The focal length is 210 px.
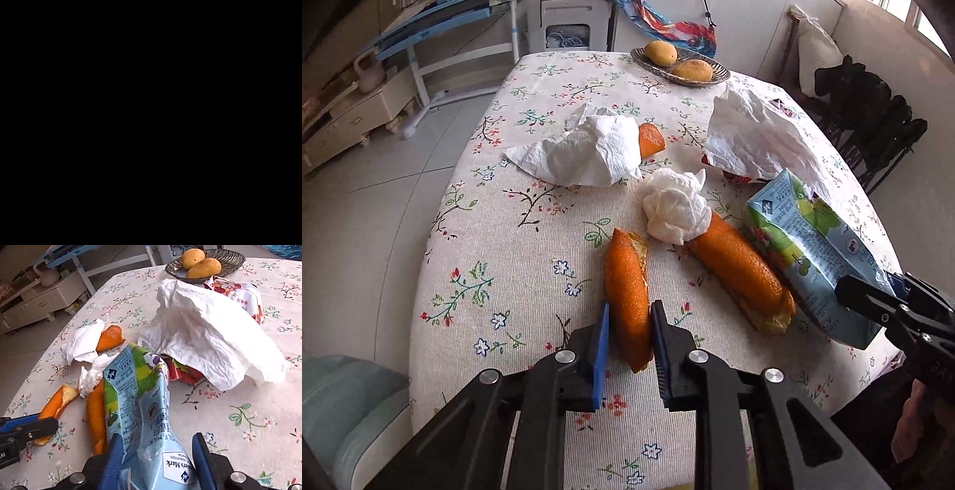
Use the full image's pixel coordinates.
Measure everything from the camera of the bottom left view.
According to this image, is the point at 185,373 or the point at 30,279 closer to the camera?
the point at 185,373

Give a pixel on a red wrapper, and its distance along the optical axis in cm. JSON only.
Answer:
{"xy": [238, 296], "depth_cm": 18.3}

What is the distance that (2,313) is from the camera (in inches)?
73.85

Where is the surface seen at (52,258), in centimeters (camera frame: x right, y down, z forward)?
(-64.5, -73.2, 110.0)

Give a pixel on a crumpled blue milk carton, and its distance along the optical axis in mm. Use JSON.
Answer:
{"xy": [138, 405], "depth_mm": 128}

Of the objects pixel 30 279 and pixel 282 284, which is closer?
pixel 282 284

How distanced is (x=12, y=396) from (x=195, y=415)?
1.440 meters

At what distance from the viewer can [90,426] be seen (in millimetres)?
166

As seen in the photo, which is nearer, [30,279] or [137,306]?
[137,306]

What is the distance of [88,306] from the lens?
39.3 cm

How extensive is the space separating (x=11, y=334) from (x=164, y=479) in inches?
107.72

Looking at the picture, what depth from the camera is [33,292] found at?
4.979 ft

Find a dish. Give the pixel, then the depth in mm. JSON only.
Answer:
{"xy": [228, 257], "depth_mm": 337}

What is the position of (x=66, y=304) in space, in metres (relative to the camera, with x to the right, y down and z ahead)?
(-0.665, -0.511, 1.474)

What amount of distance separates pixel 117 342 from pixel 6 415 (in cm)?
20.1

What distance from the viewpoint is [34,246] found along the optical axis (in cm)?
149.5

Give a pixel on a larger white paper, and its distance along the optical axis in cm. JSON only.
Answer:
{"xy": [208, 332], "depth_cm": 15.7}

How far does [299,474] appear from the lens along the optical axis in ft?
0.318

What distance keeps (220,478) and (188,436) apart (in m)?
0.080

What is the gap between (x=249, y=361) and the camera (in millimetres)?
137

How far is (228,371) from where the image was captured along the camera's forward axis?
0.140 m
